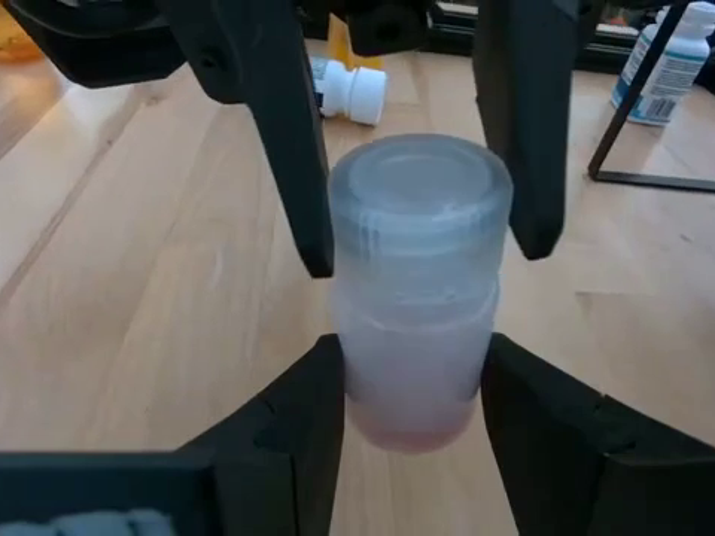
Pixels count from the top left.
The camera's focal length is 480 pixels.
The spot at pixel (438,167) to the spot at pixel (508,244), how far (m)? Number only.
0.168

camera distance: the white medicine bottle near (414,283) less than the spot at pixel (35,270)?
Yes.

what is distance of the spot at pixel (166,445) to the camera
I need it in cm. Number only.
14.8

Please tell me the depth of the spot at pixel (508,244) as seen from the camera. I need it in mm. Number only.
243

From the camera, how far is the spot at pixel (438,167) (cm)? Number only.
8.7

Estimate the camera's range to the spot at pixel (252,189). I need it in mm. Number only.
252

